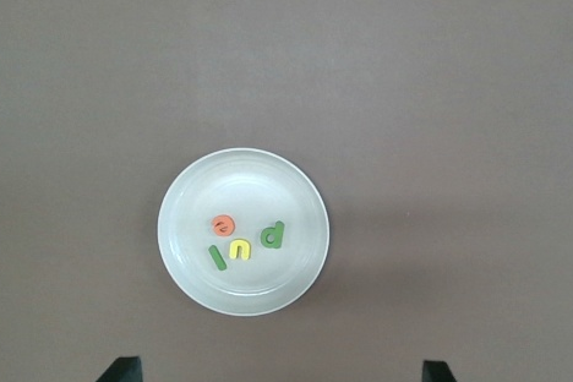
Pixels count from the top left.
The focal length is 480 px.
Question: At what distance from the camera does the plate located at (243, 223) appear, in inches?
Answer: ~22.2 in

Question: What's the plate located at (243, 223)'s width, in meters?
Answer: ~0.196 m

